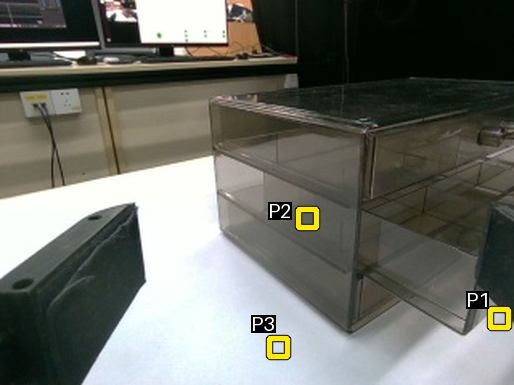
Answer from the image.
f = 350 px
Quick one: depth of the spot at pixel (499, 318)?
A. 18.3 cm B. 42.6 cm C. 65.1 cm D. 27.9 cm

A

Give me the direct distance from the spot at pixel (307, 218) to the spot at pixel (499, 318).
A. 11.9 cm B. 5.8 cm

A

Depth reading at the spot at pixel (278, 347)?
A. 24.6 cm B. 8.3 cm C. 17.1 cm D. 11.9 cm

C

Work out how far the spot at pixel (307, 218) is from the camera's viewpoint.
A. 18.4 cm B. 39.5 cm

A

